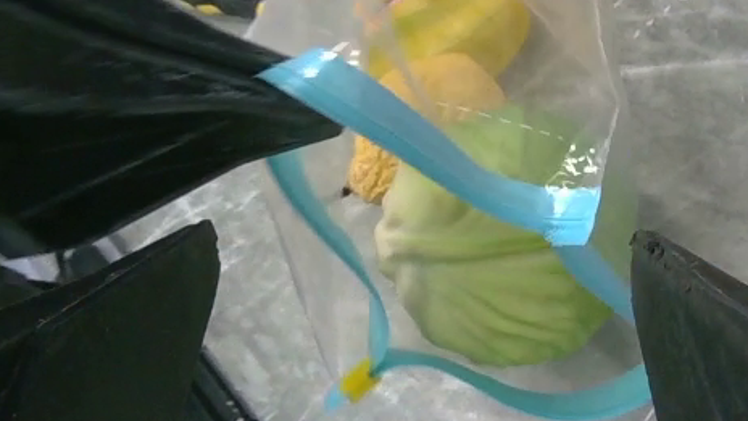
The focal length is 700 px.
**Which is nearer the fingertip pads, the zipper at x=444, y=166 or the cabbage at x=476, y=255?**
zipper

